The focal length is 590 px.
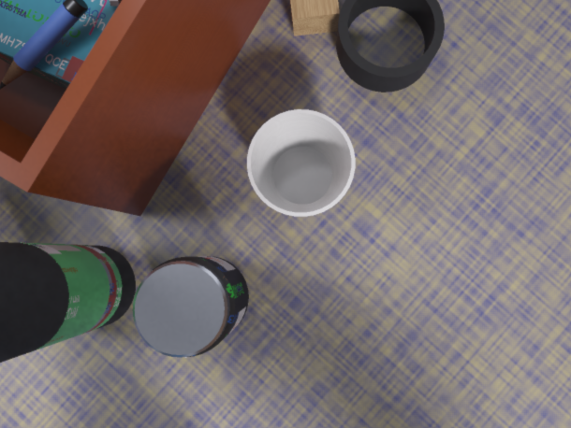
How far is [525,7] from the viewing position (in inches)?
21.75

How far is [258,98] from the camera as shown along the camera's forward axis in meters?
0.558

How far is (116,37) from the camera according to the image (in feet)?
1.117

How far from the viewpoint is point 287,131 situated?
0.507 metres

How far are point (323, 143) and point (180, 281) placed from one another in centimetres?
18.4

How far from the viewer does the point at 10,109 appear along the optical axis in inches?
22.27

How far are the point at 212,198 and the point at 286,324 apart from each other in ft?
0.448

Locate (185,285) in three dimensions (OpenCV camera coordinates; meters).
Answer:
(-0.072, 0.052, 0.428)

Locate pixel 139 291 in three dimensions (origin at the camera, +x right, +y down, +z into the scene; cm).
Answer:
(-10.6, 5.6, 42.9)

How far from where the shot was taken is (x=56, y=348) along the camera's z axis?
552mm

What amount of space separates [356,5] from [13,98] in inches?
13.17

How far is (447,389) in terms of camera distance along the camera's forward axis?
0.533 m

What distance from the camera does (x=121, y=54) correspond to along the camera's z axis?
350mm

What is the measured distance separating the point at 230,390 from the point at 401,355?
15.9cm
